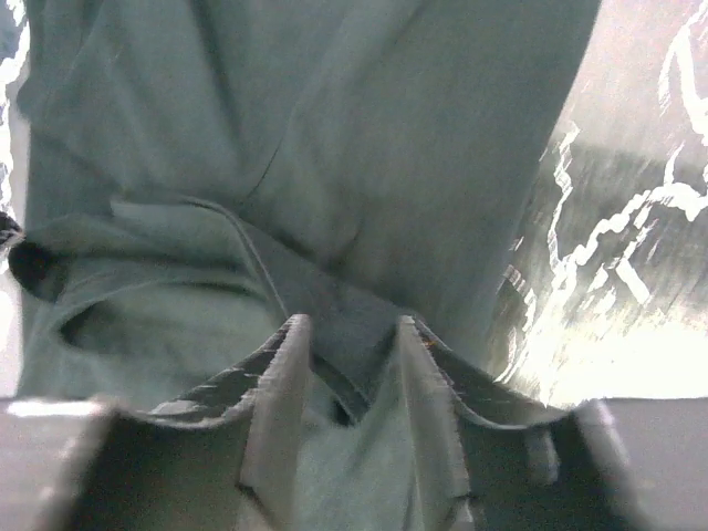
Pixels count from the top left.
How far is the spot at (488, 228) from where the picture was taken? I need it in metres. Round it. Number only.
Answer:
0.18
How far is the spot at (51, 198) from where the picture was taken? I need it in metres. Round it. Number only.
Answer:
0.24
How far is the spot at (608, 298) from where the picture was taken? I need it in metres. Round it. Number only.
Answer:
0.17
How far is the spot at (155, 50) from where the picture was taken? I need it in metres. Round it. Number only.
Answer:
0.21
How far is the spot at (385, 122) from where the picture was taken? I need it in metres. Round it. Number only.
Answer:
0.19
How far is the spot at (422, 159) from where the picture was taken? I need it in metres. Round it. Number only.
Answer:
0.19
